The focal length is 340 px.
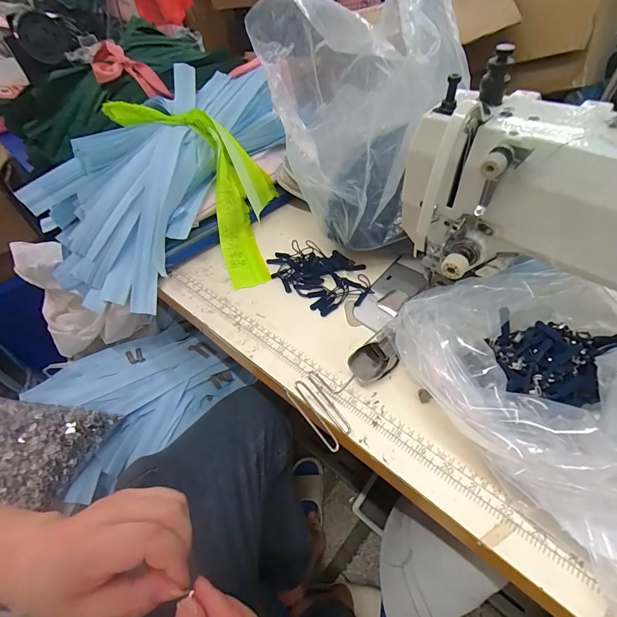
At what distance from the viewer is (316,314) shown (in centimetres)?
42.6

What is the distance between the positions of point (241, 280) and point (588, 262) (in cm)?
37.6

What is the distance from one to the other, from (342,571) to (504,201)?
0.908m

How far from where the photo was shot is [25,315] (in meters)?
0.891

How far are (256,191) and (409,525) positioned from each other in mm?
511

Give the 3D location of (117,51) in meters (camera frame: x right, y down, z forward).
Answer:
(-0.289, -0.390, 0.510)

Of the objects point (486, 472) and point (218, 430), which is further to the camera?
point (218, 430)

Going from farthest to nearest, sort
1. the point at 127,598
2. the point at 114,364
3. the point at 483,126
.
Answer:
the point at 114,364
the point at 483,126
the point at 127,598

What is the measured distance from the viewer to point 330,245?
18.99 inches

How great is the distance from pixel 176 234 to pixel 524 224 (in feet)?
1.343

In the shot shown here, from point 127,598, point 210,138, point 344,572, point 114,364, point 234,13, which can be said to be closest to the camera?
point 127,598

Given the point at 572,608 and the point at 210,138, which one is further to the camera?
the point at 210,138

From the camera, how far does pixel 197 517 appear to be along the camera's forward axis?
0.431 metres

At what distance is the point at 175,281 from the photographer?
1.554ft

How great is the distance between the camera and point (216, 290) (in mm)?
463

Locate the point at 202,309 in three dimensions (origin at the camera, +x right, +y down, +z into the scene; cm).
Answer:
(-13.9, 0.1, 44.2)

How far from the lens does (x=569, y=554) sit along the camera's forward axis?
25.9 centimetres

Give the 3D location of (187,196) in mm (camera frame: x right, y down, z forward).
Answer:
(-175, -162, 485)

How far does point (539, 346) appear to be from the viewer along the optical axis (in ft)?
1.007

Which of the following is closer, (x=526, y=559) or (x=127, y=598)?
(x=127, y=598)

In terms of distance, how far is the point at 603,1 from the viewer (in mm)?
867

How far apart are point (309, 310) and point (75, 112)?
1.587 ft

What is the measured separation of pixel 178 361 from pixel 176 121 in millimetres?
401
